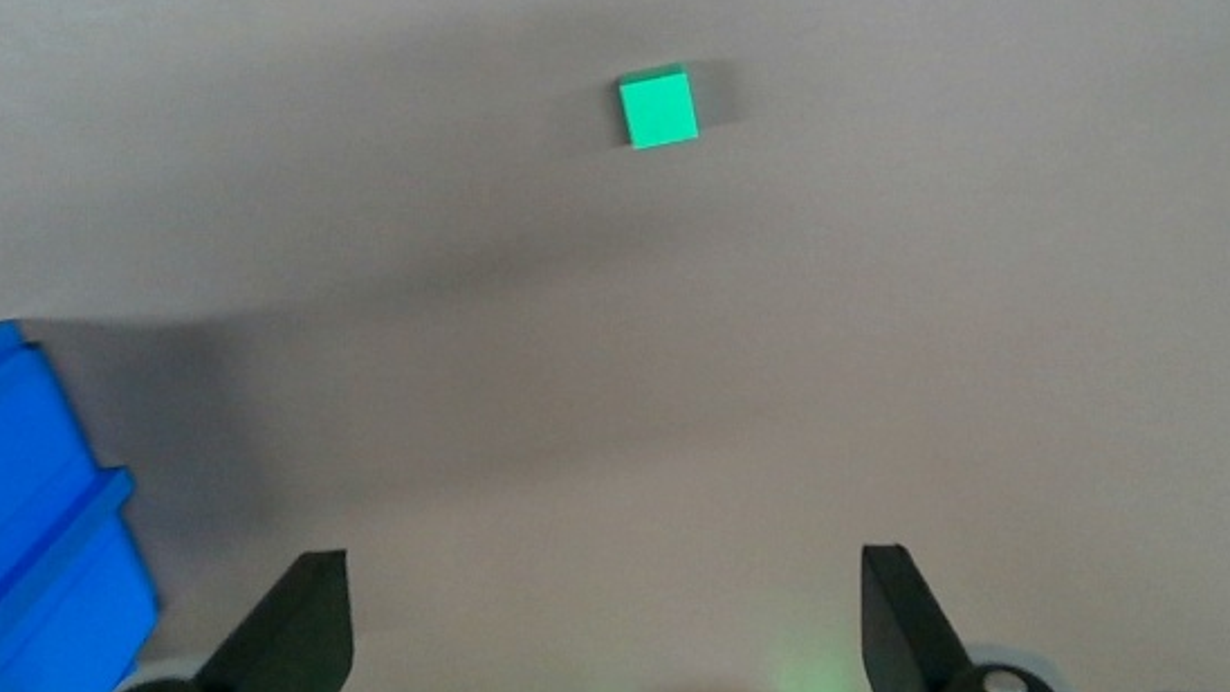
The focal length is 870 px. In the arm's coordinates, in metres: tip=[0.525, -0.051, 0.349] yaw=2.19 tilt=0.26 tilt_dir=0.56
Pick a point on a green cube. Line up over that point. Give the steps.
Green cube: at (656, 102)
Where the gripper would land: (647, 135)
Error right in the picture ≈ 0.006 m
Error up in the picture ≈ 0.018 m
Picture right, in the arm's axes = (cos(yaw), sin(yaw)) = (cos(2.19), sin(2.19)) = (-0.580, 0.814)
Picture up, in the arm's axes = (-sin(yaw), cos(yaw)) = (-0.814, -0.580)
Move = error right × picture right + error up × picture up = 0.006 × (-0.580, 0.814) + 0.018 × (-0.814, -0.580) = (-0.018, -0.006) m
New position = tip + move = (0.525, -0.051) + (-0.018, -0.006) = (0.507, -0.057) m
Length of the move = √((-0.018)² + (-0.006)²) = 0.019 m
Already lined up (within 0.02 m)? 0.019 < 0.02, so yes
